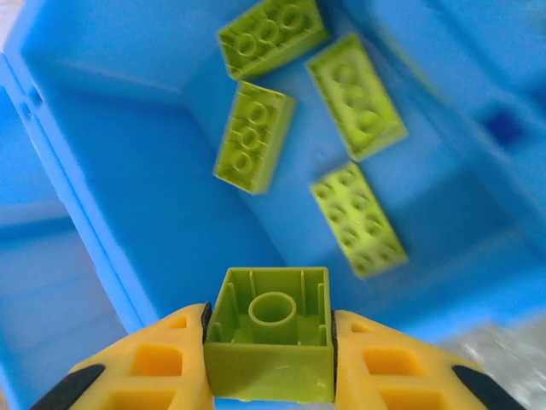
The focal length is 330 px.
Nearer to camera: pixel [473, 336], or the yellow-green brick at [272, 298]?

The yellow-green brick at [272, 298] is nearer.

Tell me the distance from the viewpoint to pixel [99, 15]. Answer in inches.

About 6.5 in from the camera.

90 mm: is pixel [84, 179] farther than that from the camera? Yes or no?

Yes.

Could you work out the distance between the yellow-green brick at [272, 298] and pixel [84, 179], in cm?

Estimated: 11.1 cm.

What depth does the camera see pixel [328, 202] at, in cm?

Around 20.1 cm.

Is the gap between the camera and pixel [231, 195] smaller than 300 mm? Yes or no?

Yes.

